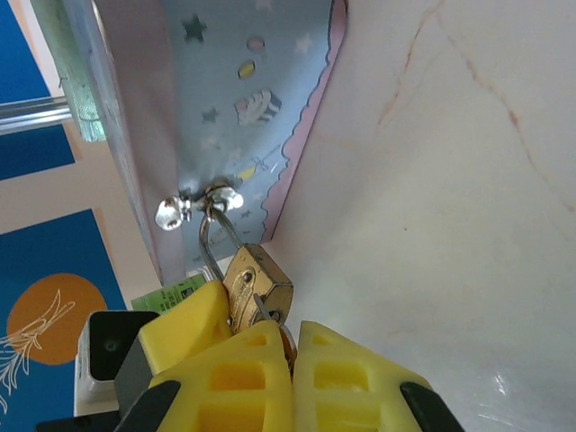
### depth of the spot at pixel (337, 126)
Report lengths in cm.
About 14.4 cm from the camera.

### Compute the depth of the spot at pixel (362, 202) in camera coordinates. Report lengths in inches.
The depth is 5.7 in.

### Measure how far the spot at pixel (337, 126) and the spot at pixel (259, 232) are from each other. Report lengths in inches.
About 3.8 in apart.

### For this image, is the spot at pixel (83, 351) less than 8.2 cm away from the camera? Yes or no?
No

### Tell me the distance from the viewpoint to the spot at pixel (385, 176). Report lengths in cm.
It's roughly 12.9 cm from the lens.

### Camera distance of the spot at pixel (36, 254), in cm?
Around 66.6 cm.

